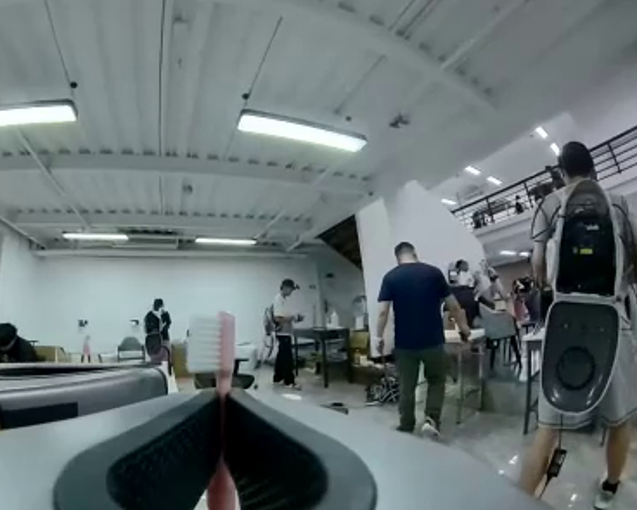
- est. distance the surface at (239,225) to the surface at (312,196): 1.42 metres
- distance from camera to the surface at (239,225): 4.55 metres
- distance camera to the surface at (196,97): 1.85 metres
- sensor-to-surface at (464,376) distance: 2.64 metres
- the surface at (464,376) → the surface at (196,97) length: 3.71 metres
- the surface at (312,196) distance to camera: 4.16 metres
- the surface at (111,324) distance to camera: 3.53 metres
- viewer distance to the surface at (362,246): 4.33 metres
